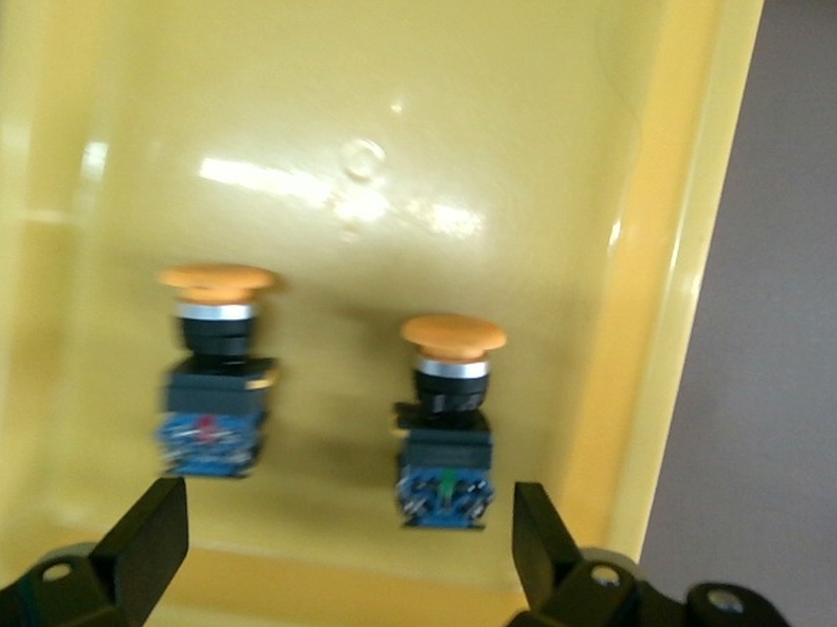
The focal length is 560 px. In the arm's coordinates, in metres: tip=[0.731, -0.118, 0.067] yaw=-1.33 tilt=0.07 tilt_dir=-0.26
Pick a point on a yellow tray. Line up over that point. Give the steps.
Yellow tray: at (485, 131)
Going straight down, the gripper lands at: (358, 427)
Offset right in the picture ≈ 0.052 m
Offset up in the picture ≈ 0.120 m
Picture right, in the arm's axes = (cos(yaw), sin(yaw)) = (cos(-1.33), sin(-1.33)) = (0.238, -0.971)
Picture up, in the arm's axes = (-sin(yaw), cos(yaw)) = (0.971, 0.238)
Move = offset right × picture right + offset up × picture up = 0.052 × (0.238, -0.971) + 0.120 × (0.971, 0.238) = (0.129, -0.022) m
Target = tip + move = (0.731, -0.118) + (0.129, -0.022) = (0.860, -0.140) m
Length of the move = √(0.129² + (-0.022)²) = 0.131 m
Lined up already (within 0.02 m)? 0.131 ≥ 0.02, so no
